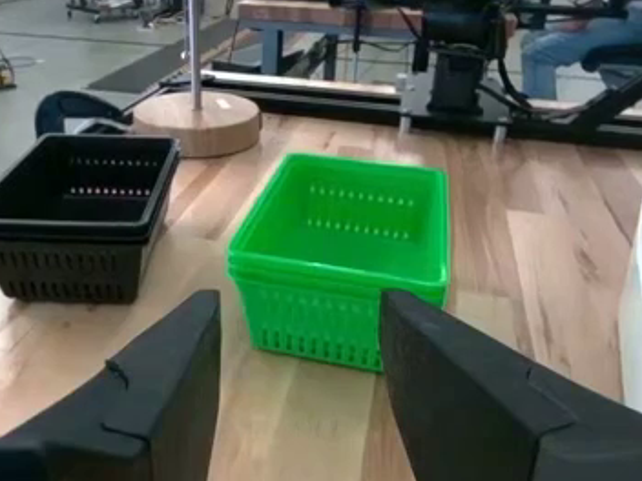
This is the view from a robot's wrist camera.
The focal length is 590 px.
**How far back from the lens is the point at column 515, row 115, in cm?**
71.6 cm

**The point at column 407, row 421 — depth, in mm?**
96 mm

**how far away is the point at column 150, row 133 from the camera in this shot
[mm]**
605 mm

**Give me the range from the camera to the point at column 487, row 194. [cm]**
55.8 cm

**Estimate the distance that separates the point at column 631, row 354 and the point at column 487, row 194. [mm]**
247 mm

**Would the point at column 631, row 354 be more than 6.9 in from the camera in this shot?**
yes

